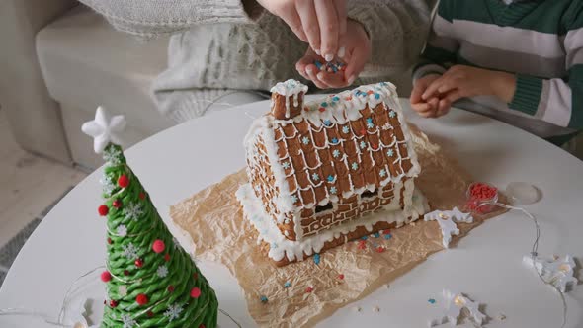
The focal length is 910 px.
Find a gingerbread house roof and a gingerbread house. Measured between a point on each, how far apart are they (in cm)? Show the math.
Gingerbread house roof: at (336, 146), depth ≈ 108.6 cm
Gingerbread house: at (328, 169), depth ≈ 108.4 cm
Gap in the image plane ≈ 2.9 cm
Depth gap = 108.6 − 108.4 = 0.2 cm
Total distance = √(gap in the image plane² + depth gap²) = √(2.9² + 0.2²) = 2.9 cm
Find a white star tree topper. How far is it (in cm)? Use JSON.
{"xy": [104, 129], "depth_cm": 89.1}
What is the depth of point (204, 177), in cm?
123.2
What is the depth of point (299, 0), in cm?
105.3
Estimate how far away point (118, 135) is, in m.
0.900
